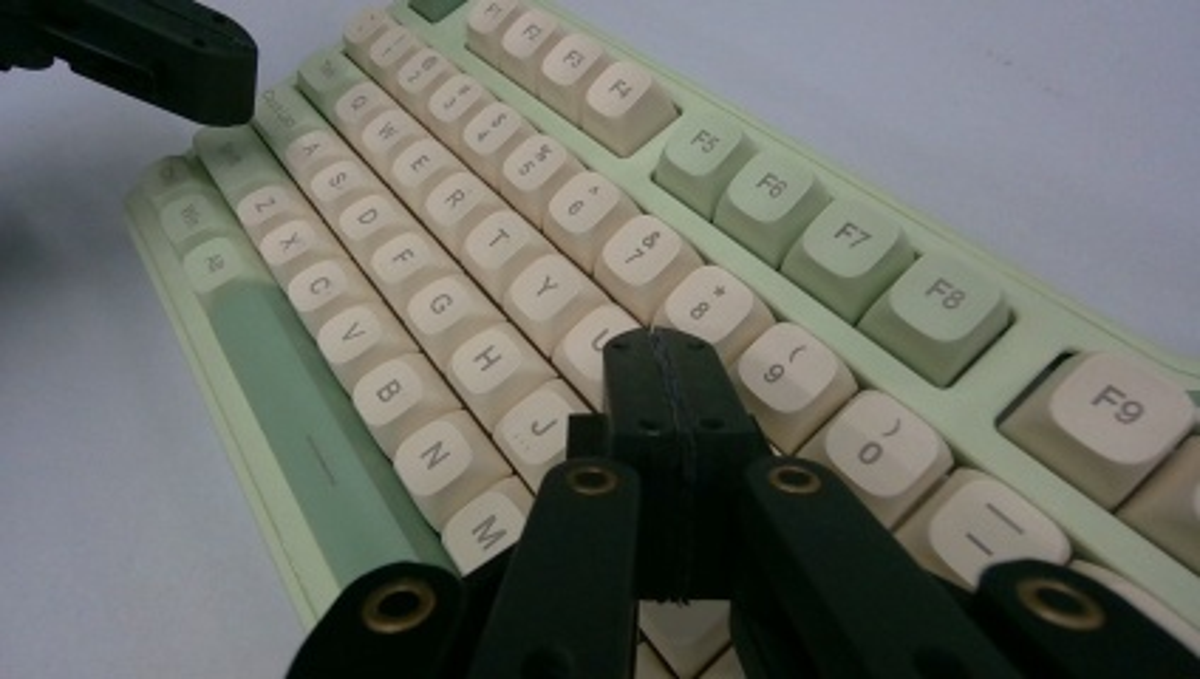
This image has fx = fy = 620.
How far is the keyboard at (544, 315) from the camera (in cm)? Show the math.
Physical size ~ 21.2 cm
Endpoints: (164, 304), (1126, 334)
Size in the image = sqrt((1126 - 164)**2 + (334 - 304)**2) = 962 px
Distance = focal length * physical size / size in the image = 620 * 21.2 / 962 = 13.7 cm
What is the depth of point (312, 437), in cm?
12.4
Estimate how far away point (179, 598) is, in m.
0.14
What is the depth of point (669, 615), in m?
0.08
